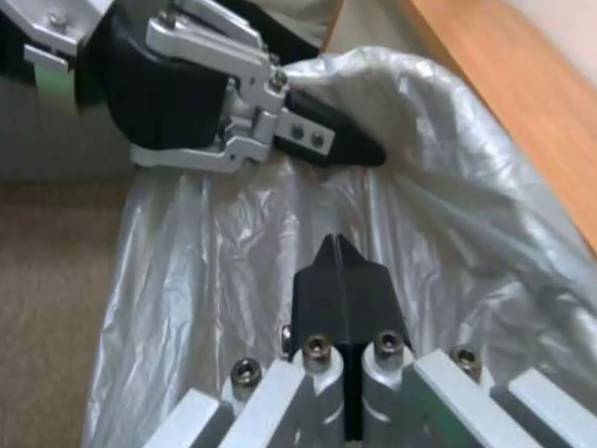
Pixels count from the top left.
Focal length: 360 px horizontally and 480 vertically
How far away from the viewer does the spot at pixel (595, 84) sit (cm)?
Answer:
roughly 48.0 cm
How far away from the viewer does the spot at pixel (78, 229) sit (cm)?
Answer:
roughly 57.4 cm
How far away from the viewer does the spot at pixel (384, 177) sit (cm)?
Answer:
roughly 17.7 cm
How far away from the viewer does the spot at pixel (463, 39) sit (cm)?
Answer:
roughly 31.1 cm
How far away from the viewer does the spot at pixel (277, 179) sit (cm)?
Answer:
roughly 17.4 cm
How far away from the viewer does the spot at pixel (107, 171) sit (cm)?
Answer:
roughly 59.2 cm
